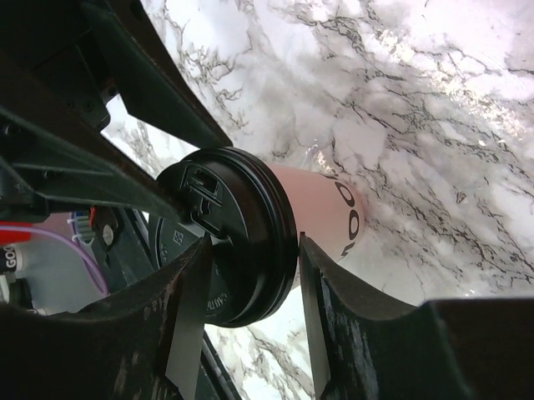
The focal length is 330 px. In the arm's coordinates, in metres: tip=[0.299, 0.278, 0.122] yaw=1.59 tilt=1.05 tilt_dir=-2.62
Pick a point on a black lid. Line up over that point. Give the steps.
Black lid: pixel (236, 200)
Spot straight below the gripper: (255, 245)
Error right in the picture ≈ 0.002 m
Error up in the picture ≈ 0.020 m
Picture right, in the arm's axes = (cos(yaw), sin(yaw)) = (cos(1.59), sin(1.59)) = (-0.019, 1.000)
Picture up, in the arm's axes = (-sin(yaw), cos(yaw)) = (-1.000, -0.019)
Move = error right · picture right + error up · picture up = 0.002 · (-0.019, 1.000) + 0.020 · (-1.000, -0.019) = (-0.020, 0.002) m
New position = tip + move = (0.299, 0.278) + (-0.020, 0.002) = (0.279, 0.280) m
Length of the move = √((-0.020)² + 0.002²) = 0.02010 m
Lined up before the move (within 0.02 m)? 0.02010 ≥ 0.02, so no
